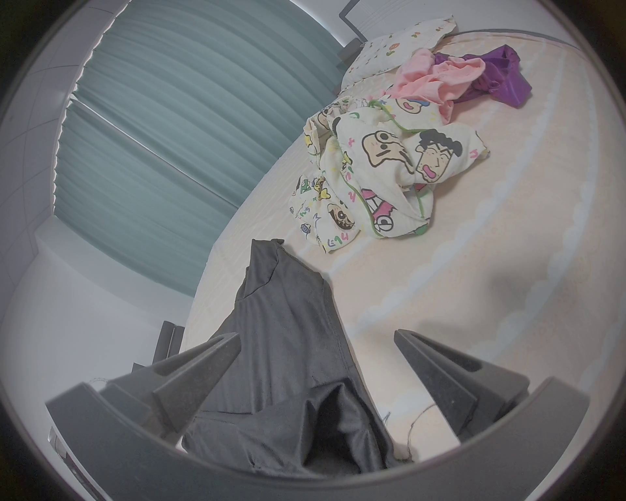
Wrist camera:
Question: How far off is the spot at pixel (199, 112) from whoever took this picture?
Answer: ~91.7 centimetres

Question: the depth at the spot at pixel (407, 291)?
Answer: ~13.1 centimetres

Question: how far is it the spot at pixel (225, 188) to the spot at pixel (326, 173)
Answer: ~150.1 centimetres

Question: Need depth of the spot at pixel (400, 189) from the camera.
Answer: ~11.2 centimetres

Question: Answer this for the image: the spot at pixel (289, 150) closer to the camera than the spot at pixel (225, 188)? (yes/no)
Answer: Yes

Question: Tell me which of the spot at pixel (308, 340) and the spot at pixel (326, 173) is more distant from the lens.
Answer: The spot at pixel (326, 173)

